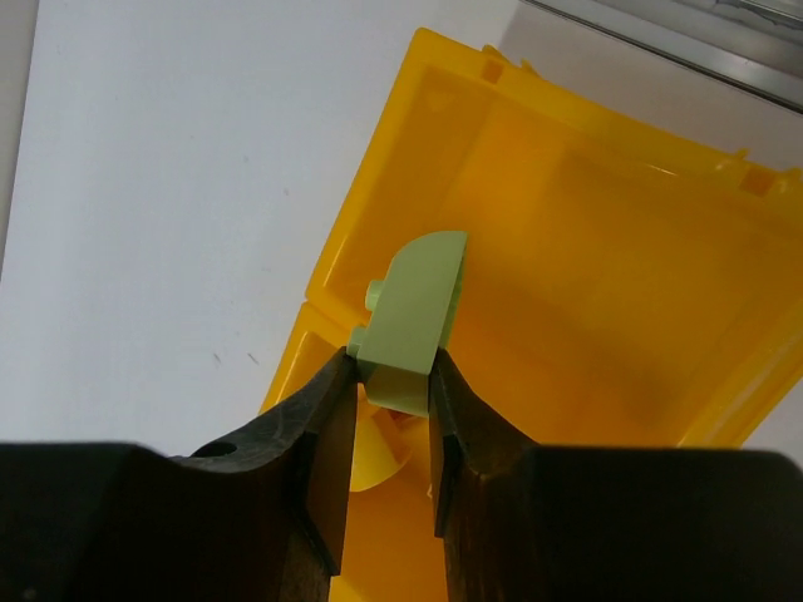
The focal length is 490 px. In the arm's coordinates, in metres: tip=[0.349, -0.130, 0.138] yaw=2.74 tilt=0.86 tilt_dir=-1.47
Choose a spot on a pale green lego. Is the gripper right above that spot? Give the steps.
Pale green lego: pixel (414, 304)
Spot straight below the gripper: (393, 360)
Offset right in the picture ≈ 0.008 m
Offset up in the picture ≈ 0.019 m
Picture right, in the arm's axes = (cos(yaw), sin(yaw)) = (cos(2.74), sin(2.74)) = (-0.920, 0.391)
Picture up, in the arm's axes = (-sin(yaw), cos(yaw)) = (-0.391, -0.920)
Move = offset right * picture right + offset up * picture up = 0.008 * (-0.920, 0.391) + 0.019 * (-0.391, -0.920) = (-0.015, -0.014) m
New position = tip + move = (0.349, -0.130) + (-0.015, -0.014) = (0.334, -0.144) m
Distance to move = sqrt((-0.015)^2 + (-0.014)^2) = 0.021 m
Lined up (within 0.02 m)? 0.021 >= 0.02, so no
